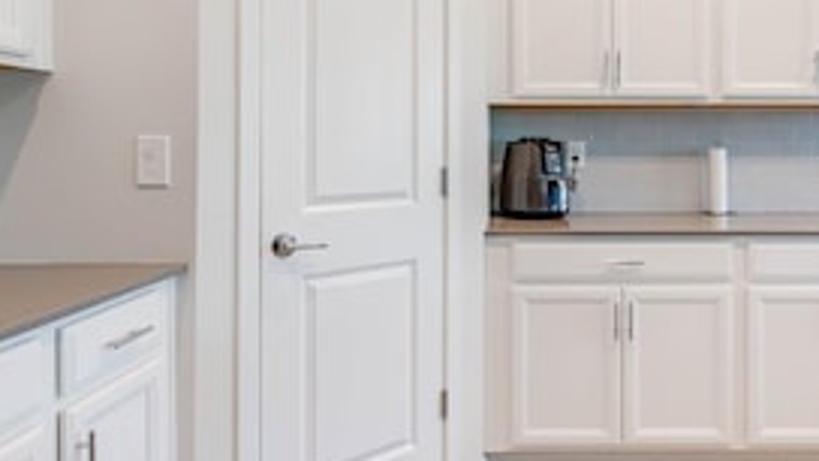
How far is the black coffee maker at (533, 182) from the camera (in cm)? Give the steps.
Endpoints: (537, 136), (537, 218)
Actual size ≈ 31.9 cm
Apparent size = 218 - 136 = 82 px
Focal length ≈ 950 px
Depth = focal length * actual size / apparent size = 950 * 31.9 / 82 = 369.6 cm
